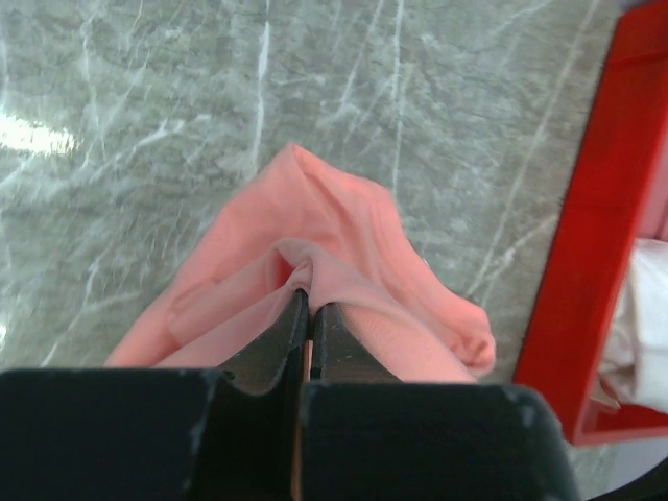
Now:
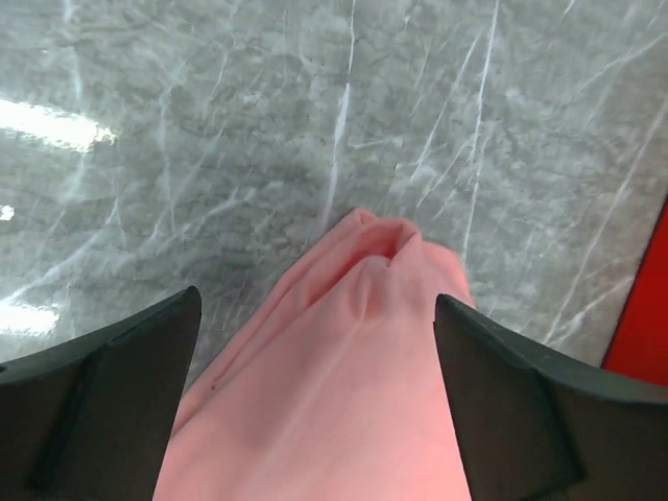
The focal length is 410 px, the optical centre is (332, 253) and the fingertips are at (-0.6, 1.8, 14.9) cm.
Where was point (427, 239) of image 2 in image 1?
[356, 173]
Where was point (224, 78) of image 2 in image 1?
[145, 12]
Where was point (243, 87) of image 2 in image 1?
[164, 21]
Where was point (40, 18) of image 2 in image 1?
out of view
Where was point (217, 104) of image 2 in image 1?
[139, 37]
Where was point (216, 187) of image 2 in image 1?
[145, 118]
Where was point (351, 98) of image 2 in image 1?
[271, 36]
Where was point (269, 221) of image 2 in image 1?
[200, 153]
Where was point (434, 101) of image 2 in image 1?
[353, 42]
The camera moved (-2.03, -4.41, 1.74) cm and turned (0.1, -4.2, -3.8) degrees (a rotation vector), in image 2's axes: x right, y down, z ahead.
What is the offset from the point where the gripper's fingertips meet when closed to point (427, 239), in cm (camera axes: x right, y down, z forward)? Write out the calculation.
Match in image 1: (356, 173)
Lens distortion: small
With the camera's turn undone = (356, 173) rotated by (-0.1, 4.2, 3.8) degrees = (392, 176)
Parallax in y = 176 − 239 = -63 px
Pixels from centre = 176 − 253 = -77 px
Depth = (focal length × move down − pixels from centre × move ahead) ÷ parallax = (410 × (-4.41) − (-77) × 1.74) ÷ (-63) = (-1808.1 − (-133.98)) ÷ (-63) = -1674.12 ÷ (-63) = 26.6 cm
Right of the camera = (x − centre x) × depth ÷ focal length = (427 − 332) × 26.6 ÷ 410 = 6.2 cm
Down from the camera = (y − centre y) × depth ÷ focal length = (239 − 253) × 26.6 ÷ 410 = -0.9 cm
Offset = (right, down, depth) − fingertips = (6.2, -0.9, 26.6) − (-0.6, 1.8, 14.9) = (6.8, -2.7, 11.7) cm
If I closed now, would that point be between the fingertips? no
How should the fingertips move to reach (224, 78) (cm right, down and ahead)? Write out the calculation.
Match in image 1: (145, 12)
Lens distortion: small
With the camera's turn undone = (145, 12) rotated by (-0.1, 4.2, 3.8) degrees = (196, 9)
Parallax in y = 9 − 78 = -69 px
Pixels from centre = 9 − 253 = -244 px
Depth = (focal length × move down − pixels from centre × move ahead) ÷ parallax = (410 × (-4.41) − (-244) × 1.74) ÷ (-69) = (-1808.1 − (-424.56)) ÷ (-69) = -1383.54 ÷ (-69) = 20.1 cm
Right of the camera = (x − centre x) × depth ÷ focal length = (224 − 332) × 20.1 ÷ 410 = -5.3 cm
Down from the camera = (y − centre y) × depth ÷ focal length = (78 − 253) × 20.1 ÷ 410 = -8.6 cm
Offset = (right, down, depth) − fingertips = (-5.3, -8.6, 20.1) − (-0.6, 1.8, 14.9) = (-4.7, -10.4, 5.2) cm
If I closed now, would that point be between the fingertips? no
